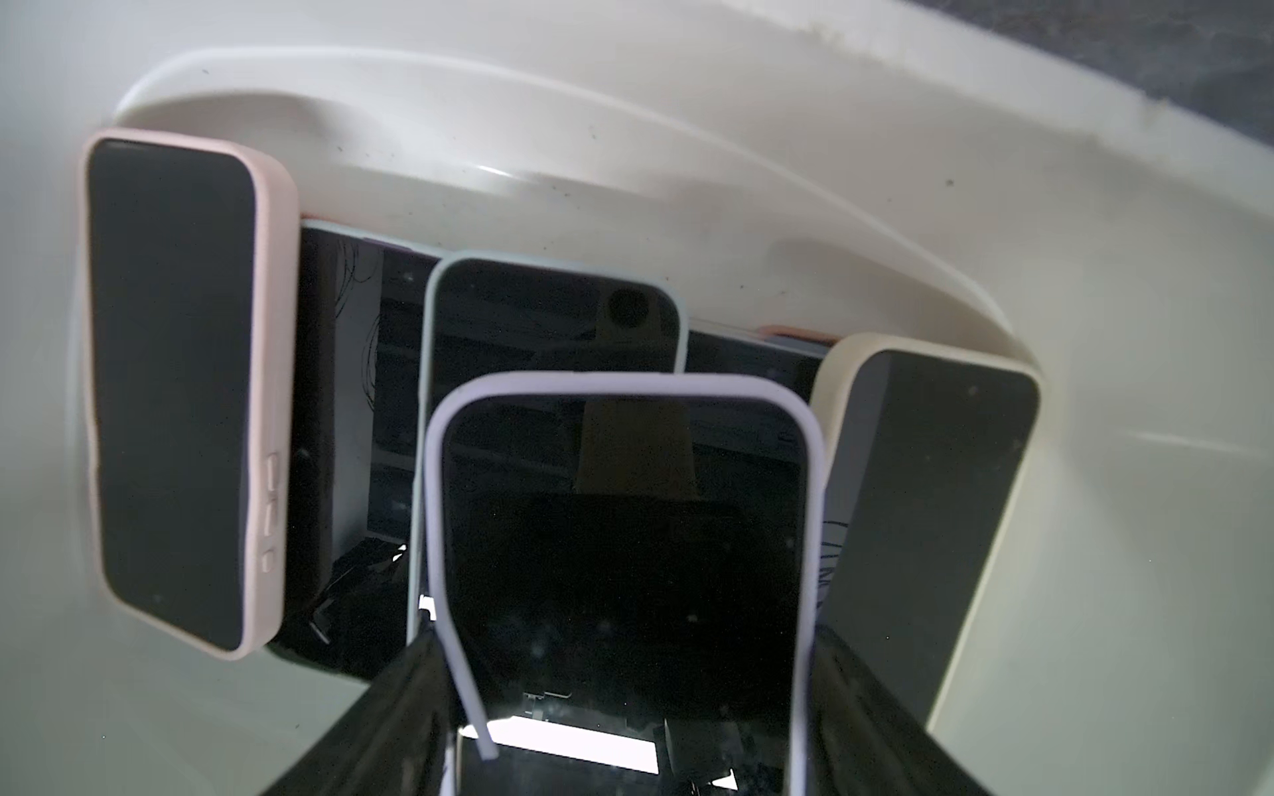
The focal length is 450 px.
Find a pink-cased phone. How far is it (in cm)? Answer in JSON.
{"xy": [172, 386], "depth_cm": 13.8}
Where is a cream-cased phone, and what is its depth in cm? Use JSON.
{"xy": [931, 496], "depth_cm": 13.3}
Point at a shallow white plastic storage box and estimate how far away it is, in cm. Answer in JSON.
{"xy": [757, 172], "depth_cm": 11.7}
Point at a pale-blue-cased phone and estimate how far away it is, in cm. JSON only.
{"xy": [553, 316], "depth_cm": 12.5}
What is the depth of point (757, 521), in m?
0.086
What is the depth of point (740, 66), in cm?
8.3
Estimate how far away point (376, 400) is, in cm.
14.2
